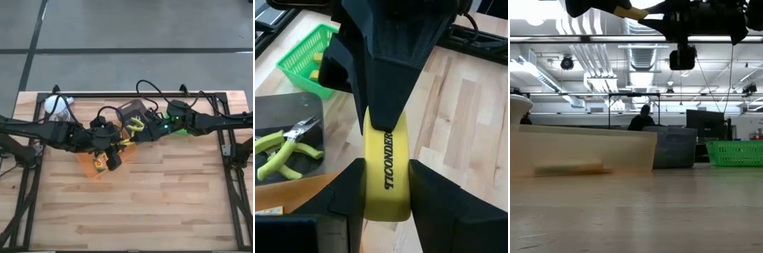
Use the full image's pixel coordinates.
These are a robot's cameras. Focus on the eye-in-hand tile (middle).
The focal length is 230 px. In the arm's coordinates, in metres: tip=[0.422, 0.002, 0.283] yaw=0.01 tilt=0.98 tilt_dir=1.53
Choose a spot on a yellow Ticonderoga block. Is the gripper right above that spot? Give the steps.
Yellow Ticonderoga block: pixel (386, 165)
Where the gripper would land: (386, 169)
Gap right in the image ≈ -0.002 m
Gap up in the image ≈ -0.004 m
Image right, in the arm's axes = (cos(yaw), sin(yaw)) = (cos(0.01), sin(0.01)) = (1.000, 0.010)
Image up, in the arm's axes = (-sin(yaw), cos(yaw)) = (-0.010, 1.000)
Move = gap right × image right + gap up × image up = -0.002 × (1.000, 0.010) + (-0.004) × (-0.010, 1.000) = (-0.002, -0.004) m
New position = tip + move = (0.422, 0.002) + (-0.002, -0.004) = (0.420, -0.002) m
Length of the move = √((-0.002)² + (-0.004)²) = 0.004 m
Lined up (within 0.02 m)? 0.004 < 0.02, so yes
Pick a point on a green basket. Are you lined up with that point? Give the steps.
Green basket: pixel (303, 57)
Where the gripper would land: (386, 169)
Gap right in the image ≈ -0.124 m
Gap up in the image ≈ 0.349 m
Image right, in the arm's axes = (cos(yaw), sin(yaw)) = (cos(0.01), sin(0.01)) = (1.000, 0.010)
Image up, in the arm's axes = (-sin(yaw), cos(yaw)) = (-0.010, 1.000)
Move = gap right × image right + gap up × image up = -0.124 × (1.000, 0.010) + 0.349 × (-0.010, 1.000) = (-0.127, 0.348) m
New position = tip + move = (0.422, 0.002) + (-0.127, 0.348) = (0.295, 0.350) m
Length of the move = √((-0.127)² + 0.348²) = 0.370 m
Lined up (within 0.02 m)? 0.370 ≥ 0.02, so no
